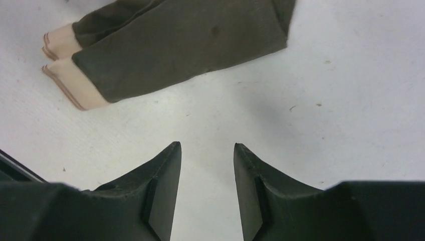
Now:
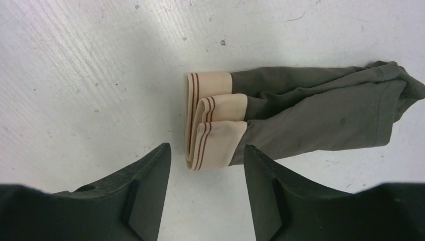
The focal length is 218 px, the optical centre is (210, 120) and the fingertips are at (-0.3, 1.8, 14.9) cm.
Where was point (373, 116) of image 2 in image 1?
[248, 12]
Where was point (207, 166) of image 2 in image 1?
[91, 107]
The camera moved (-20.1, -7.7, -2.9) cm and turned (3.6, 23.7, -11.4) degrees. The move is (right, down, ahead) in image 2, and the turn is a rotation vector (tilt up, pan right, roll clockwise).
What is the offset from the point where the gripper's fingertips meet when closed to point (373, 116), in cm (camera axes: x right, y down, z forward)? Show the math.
Match in image 1: (248, 12)
Lens distortion: small
With the camera's turn undone = (248, 12) rotated by (-3.6, -23.7, 11.4) degrees = (176, 29)
Parallax in x = 176 - 373 = -197 px
Pixels from centre = 176 - 210 = -34 px
Depth = (focal length × move right - pixels from centre × move ahead) / parallax = (218 × (-20.1) - (-34) × (-2.9)) / (-197) = (-4381.8 - 98.6) / (-197) = -4480.4 / (-197) = 22.7 cm
Right of the camera = (x - centre x) × depth / focal length = (373 - 210) × 22.7 / 218 = 17.0 cm
Down from the camera = (y - centre y) × depth / focal length = (116 - 120) × 22.7 / 218 = -0.4 cm
Offset = (right, down, depth) - fingertips = (17.0, -0.4, 22.7) - (-0.3, 1.8, 14.9) = (17.3, -2.2, 7.8) cm
Would closing now pinch that exact spot? no
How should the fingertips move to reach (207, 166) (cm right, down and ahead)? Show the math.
Match in image 1: (91, 107)
Lens distortion: small
With the camera's turn undone = (91, 107) rotated by (-3.6, -23.7, 11.4) degrees = (-63, 74)
Parallax in x = -63 - 207 = -270 px
Pixels from centre = -63 - 210 = -273 px
Depth = (focal length × move right - pixels from centre × move ahead) / parallax = (218 × (-20.1) - (-273) × (-2.9)) / (-270) = (-4381.8 - 791.7) / (-270) = -5173.5 / (-270) = 19.2 cm
Right of the camera = (x - centre x) × depth / focal length = (207 - 210) × 19.2 / 218 = -0.3 cm
Down from the camera = (y - centre y) × depth / focal length = (166 - 120) × 19.2 / 218 = 4.1 cm
Offset = (right, down, depth) - fingertips = (-0.3, 4.1, 19.2) - (-0.3, 1.8, 14.9) = (0.0, 2.3, 4.3) cm
Would closing now pinch that exact spot? no
